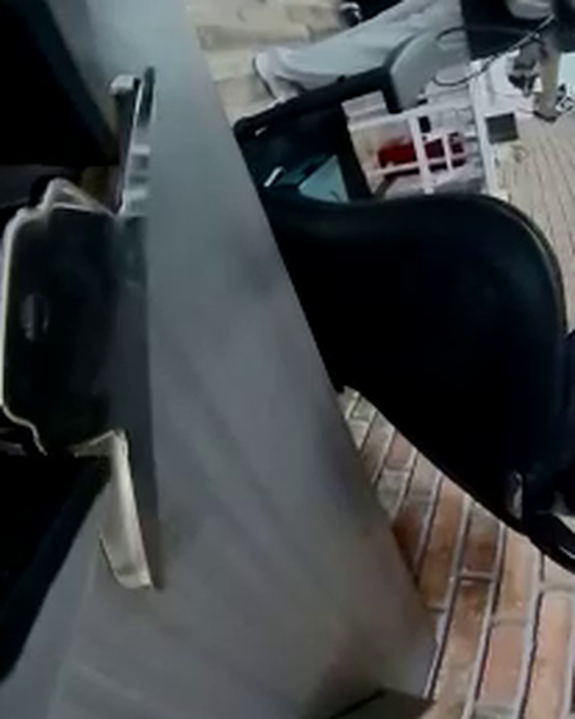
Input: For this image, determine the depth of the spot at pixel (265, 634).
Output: Roughly 199 mm
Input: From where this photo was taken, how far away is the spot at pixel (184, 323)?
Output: Roughly 157 mm
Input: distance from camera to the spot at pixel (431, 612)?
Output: Roughly 544 mm
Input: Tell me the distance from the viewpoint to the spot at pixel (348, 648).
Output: Roughly 279 mm
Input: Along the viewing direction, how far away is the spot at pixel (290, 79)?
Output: Roughly 1392 mm
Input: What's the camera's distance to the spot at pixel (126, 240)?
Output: Roughly 95 mm
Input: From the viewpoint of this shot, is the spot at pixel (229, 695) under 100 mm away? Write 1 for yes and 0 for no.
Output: 0
